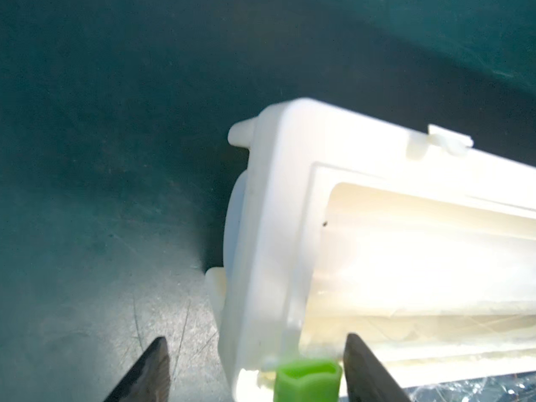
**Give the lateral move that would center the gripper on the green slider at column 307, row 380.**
right by 1.5cm

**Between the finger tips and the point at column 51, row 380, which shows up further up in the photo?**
the finger tips

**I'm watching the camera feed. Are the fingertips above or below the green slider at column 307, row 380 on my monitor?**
above

